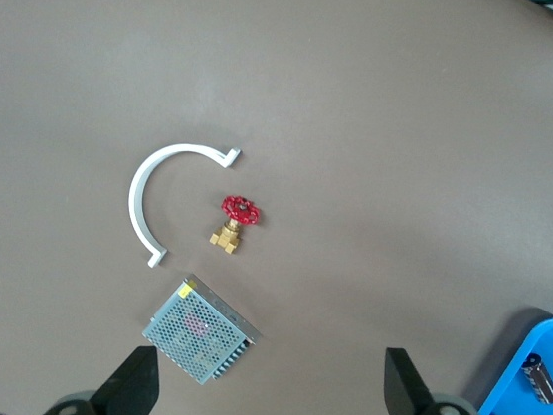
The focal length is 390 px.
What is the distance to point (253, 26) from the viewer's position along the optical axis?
51.0cm

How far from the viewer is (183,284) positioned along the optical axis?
1.687 ft

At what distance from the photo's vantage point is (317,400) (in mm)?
550

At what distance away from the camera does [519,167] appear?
1.601 feet

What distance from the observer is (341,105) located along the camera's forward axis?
507 mm

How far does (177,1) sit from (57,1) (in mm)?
163

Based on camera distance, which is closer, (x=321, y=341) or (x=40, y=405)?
(x=321, y=341)

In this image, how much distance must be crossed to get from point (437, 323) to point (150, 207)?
0.433m

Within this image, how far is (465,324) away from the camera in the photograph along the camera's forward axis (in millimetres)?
515

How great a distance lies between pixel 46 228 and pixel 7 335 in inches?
7.18

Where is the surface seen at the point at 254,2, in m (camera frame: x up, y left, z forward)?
(0.264, 0.028, 0.507)

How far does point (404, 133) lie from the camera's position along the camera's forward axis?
1.643 ft

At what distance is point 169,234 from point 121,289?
0.111 metres

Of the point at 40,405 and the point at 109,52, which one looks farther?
the point at 40,405

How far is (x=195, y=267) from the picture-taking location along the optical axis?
552 mm

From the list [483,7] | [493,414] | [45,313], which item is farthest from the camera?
[45,313]

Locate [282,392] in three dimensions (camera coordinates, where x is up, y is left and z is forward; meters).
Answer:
(-0.272, -0.010, 0.554)

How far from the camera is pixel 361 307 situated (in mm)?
529

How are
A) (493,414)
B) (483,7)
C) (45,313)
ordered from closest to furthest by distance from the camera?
(483,7)
(493,414)
(45,313)

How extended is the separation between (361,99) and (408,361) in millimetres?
424

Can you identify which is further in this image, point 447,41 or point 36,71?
point 36,71

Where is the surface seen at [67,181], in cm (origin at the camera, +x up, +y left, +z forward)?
(3.6, 29.5, 55.9)

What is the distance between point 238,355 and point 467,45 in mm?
514
